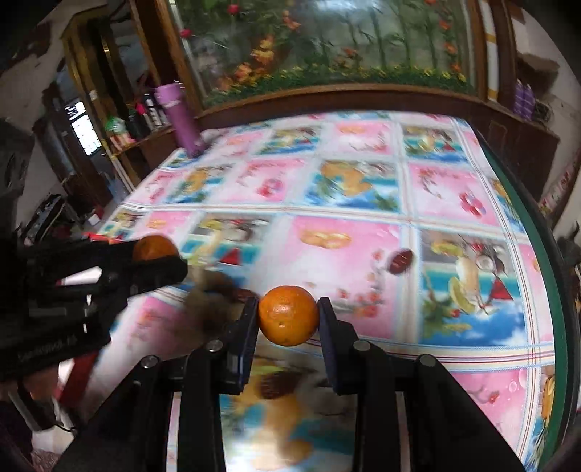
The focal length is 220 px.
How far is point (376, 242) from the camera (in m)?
0.213
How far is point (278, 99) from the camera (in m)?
1.053
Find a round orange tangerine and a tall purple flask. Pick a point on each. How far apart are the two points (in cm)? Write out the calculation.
Round orange tangerine: at (287, 310), depth: about 10.3 cm
Tall purple flask: at (170, 97), depth: about 39.6 cm
Offset across the image: about 47.9 cm
Depth offset = 39.6 - 10.3 = 29.3 cm
Total distance = sqrt(offset across the image^2 + depth offset^2) = sqrt(47.9^2 + 29.3^2) = 56.2 cm
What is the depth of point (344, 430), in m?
0.110
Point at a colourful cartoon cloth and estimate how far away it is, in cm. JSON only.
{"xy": [319, 203], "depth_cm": 27.1}
